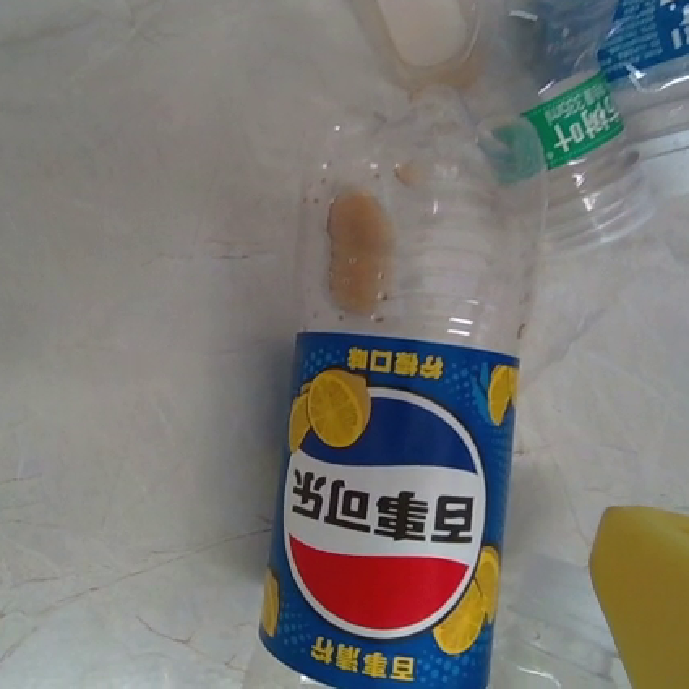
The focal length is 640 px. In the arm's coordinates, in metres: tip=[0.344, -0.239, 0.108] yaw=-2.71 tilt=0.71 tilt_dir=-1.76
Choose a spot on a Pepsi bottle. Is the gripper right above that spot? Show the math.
Pepsi bottle: at (391, 526)
Where the gripper would land: (128, 465)
Offset right in the picture ≈ 0.042 m
Offset up in the picture ≈ -0.008 m
Picture right, in the arm's axes = (cos(yaw), sin(yaw)) = (cos(-2.71), sin(-2.71)) = (-0.908, -0.418)
Picture up, in the arm's axes = (-sin(yaw), cos(yaw)) = (0.418, -0.908)
Move = offset right · picture right + offset up · picture up = 0.042 · (-0.908, -0.418) + (-0.008) · (0.418, -0.908) = (-0.041, -0.010) m
Goal = tip + move = (0.344, -0.239) + (-0.041, -0.010) = (0.303, -0.249) m
Length of the move = √((-0.041)² + (-0.010)²) = 0.042 m
Lined up (within 0.02 m)? 0.042 ≥ 0.02, so no
